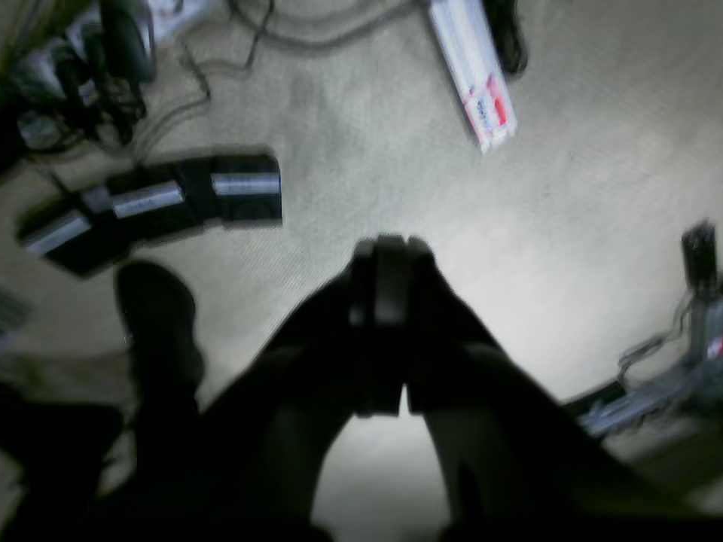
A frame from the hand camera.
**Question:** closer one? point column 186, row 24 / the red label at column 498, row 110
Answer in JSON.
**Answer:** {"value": "point column 186, row 24"}

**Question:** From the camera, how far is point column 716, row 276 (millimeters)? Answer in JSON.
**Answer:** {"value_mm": 801}

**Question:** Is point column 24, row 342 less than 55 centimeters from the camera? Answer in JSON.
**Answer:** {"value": false}

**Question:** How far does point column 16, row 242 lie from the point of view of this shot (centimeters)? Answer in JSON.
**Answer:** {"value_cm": 60}

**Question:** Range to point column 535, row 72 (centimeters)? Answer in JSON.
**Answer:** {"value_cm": 54}

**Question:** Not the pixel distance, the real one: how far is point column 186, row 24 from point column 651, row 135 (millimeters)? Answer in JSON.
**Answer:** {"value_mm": 679}

